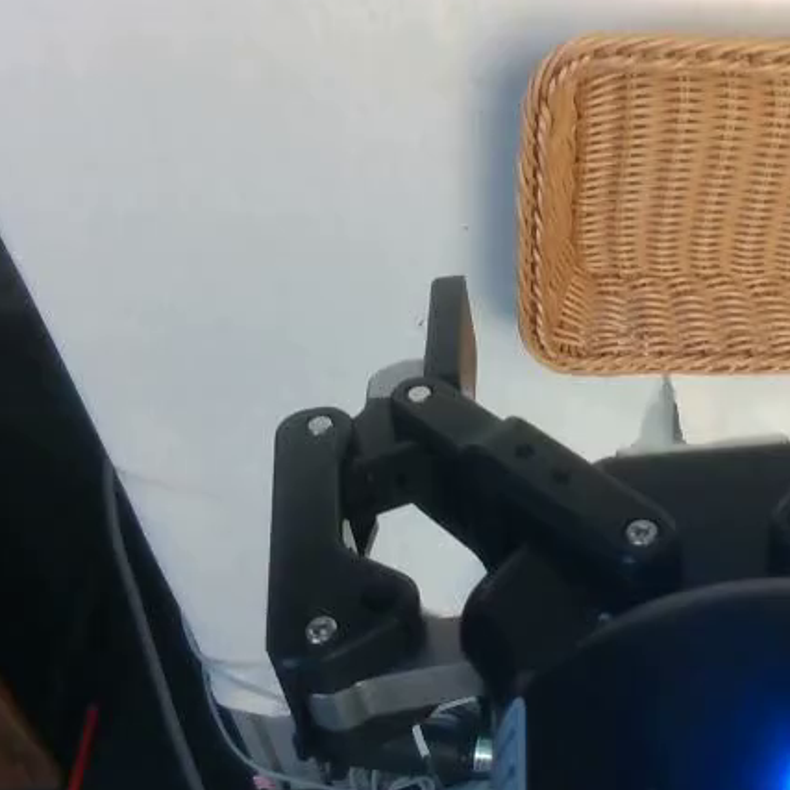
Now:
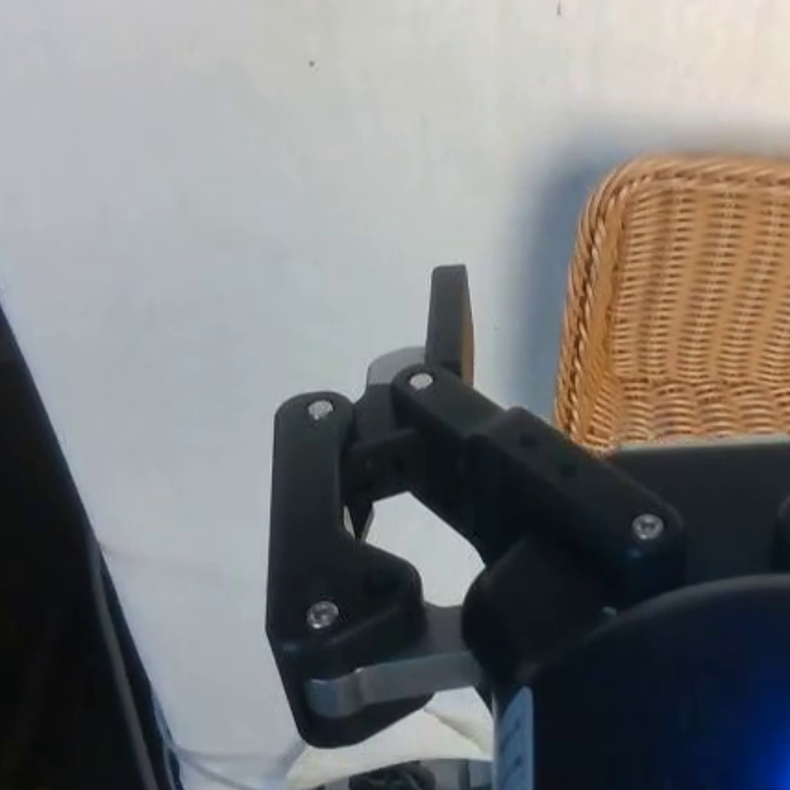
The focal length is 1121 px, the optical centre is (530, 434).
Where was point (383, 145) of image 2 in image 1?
[337, 41]
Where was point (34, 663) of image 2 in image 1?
[83, 590]
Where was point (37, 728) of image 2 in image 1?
[87, 650]
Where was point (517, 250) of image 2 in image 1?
[479, 146]
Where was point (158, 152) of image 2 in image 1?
[121, 59]
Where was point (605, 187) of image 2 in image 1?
[544, 69]
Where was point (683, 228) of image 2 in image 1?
[641, 115]
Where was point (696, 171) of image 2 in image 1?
[636, 47]
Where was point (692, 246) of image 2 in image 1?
[651, 134]
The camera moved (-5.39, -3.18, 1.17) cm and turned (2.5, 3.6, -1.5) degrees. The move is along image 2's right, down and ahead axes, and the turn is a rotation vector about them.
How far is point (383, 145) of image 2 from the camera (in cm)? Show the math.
Match in image 1: (337, 41)
Lens distortion: small
Corrected for the turn = (337, 41) rotated by (-2.5, -3.6, 1.5) degrees = (277, 85)
Disparity in x = 277 - 383 = -106 px
Pixels from centre = 277 - 530 = -253 px
Depth = (focal length × move right - pixels from centre × move ahead) / disparity = (1121 × (-5.39) - (-253) × 1.17) / (-106) = (-6042.19 - (-296.01)) / (-106) = -5746.18 / (-106) = 54.2 cm
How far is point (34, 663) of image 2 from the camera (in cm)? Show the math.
Match in image 1: (83, 590)
Lens distortion: small
Corrected for the turn = (83, 590) rotated by (-2.5, -3.6, 1.5) degrees = (-9, 632)
Disparity in x = -9 - 34 = -43 px
Pixels from centre = -9 - 530 = -539 px
Depth = (focal length × move right - pixels from centre × move ahead) / disparity = (1121 × (-5.39) - (-539) × 1.17) / (-43) = (-6042.19 - (-630.63)) / (-43) = -5411.56 / (-43) = 125.9 cm
